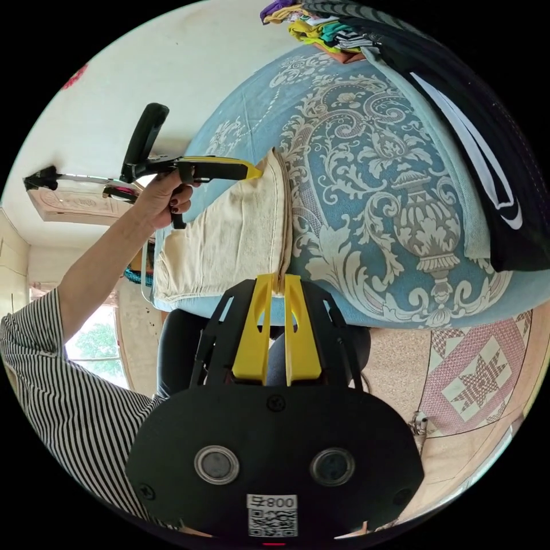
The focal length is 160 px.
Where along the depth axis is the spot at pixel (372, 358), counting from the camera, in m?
0.62 m
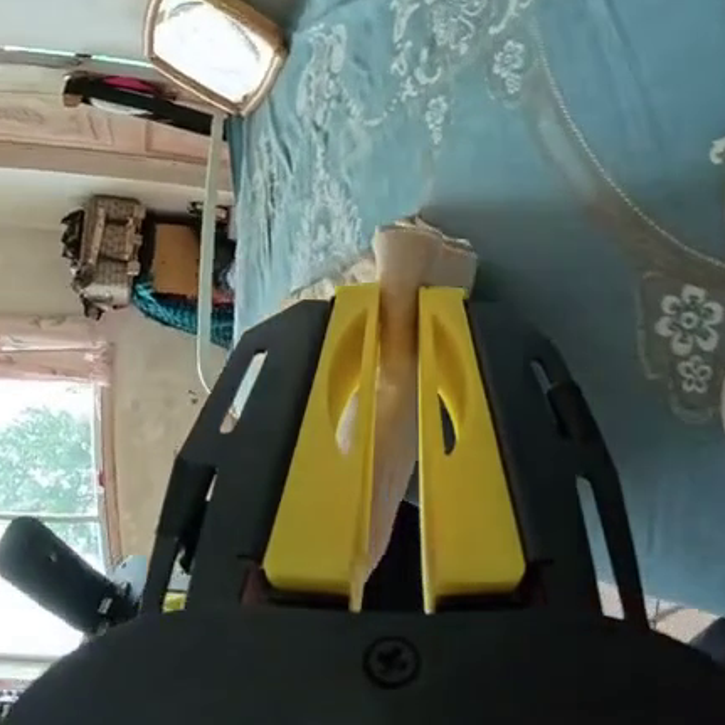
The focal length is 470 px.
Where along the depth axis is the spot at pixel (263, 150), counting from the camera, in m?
1.17 m
